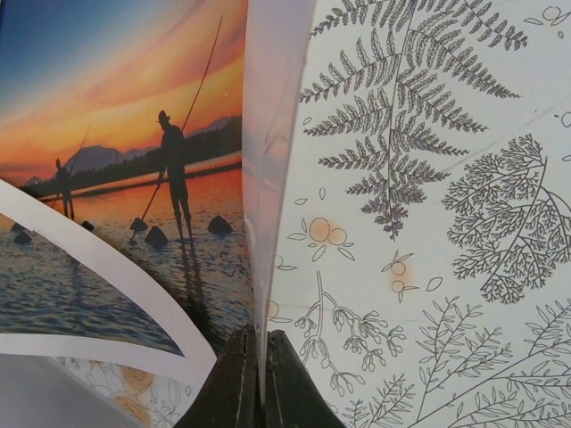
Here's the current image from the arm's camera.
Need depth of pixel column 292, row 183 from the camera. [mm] About 211 mm from the camera.
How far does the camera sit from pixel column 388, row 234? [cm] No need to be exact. Its depth is about 20 cm.
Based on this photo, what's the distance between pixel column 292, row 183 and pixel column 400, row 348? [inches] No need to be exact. That's roughly 4 in.
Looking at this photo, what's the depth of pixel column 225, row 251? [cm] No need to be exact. Roughly 23 cm from the viewpoint.
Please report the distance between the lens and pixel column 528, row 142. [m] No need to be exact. Looks like 0.18 m.
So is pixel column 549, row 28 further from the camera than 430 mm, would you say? Nope.
